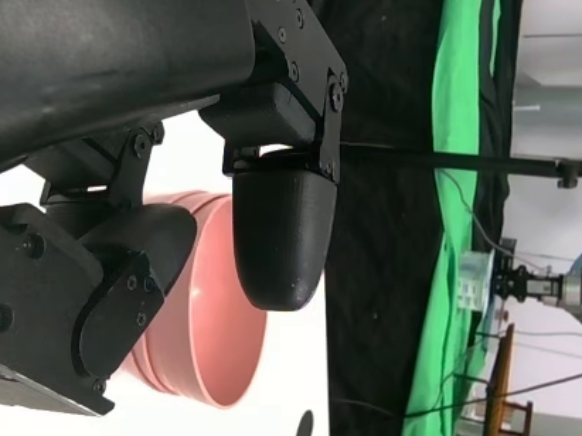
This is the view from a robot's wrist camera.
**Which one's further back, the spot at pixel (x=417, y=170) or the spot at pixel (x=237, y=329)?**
the spot at pixel (x=417, y=170)

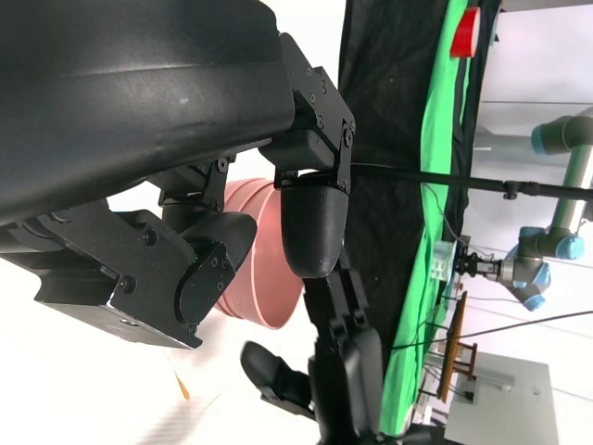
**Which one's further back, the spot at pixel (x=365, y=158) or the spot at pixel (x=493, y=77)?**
the spot at pixel (x=493, y=77)

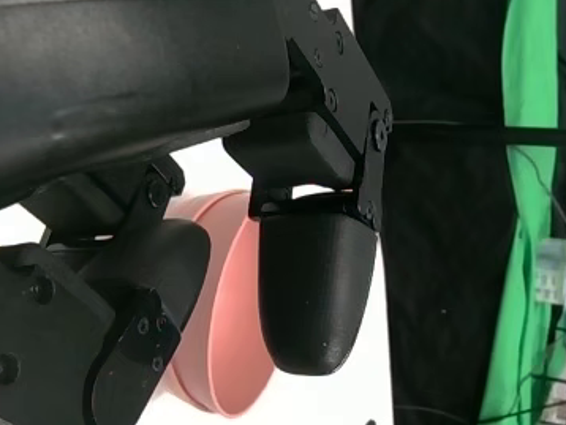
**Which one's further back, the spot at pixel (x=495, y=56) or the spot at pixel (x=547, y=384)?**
the spot at pixel (x=547, y=384)

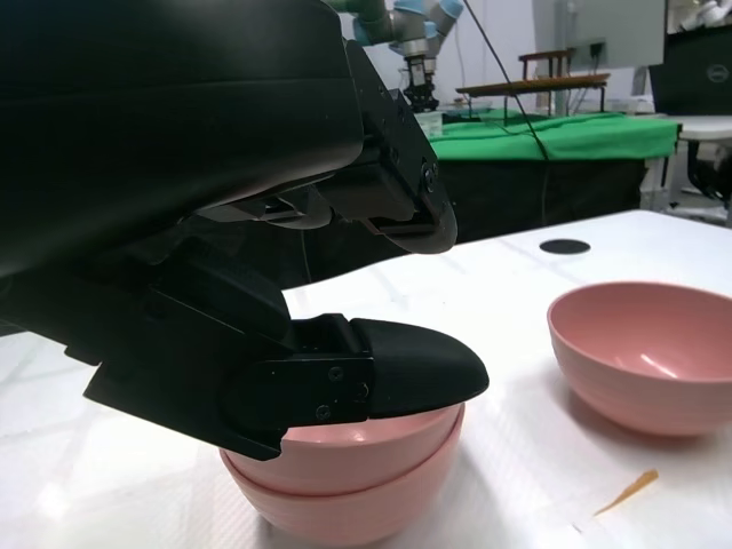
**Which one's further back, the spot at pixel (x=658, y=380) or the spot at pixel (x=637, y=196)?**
the spot at pixel (x=637, y=196)

